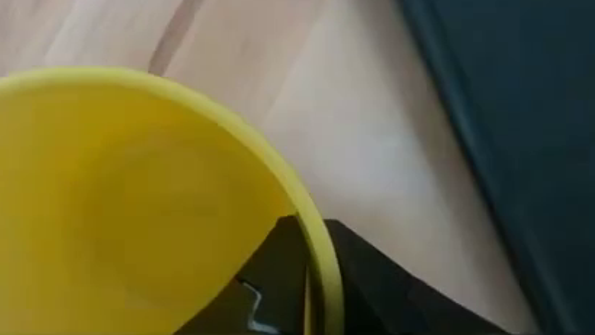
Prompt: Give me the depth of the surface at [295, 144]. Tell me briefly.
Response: 19.7 cm, roughly.

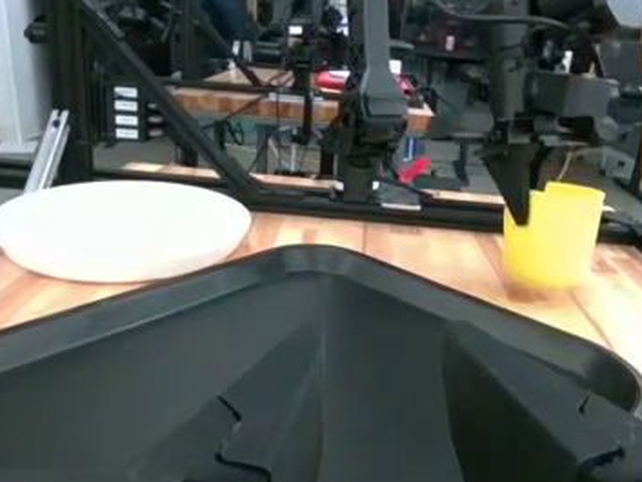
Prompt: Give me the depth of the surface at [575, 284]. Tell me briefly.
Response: 61.0 cm, roughly.

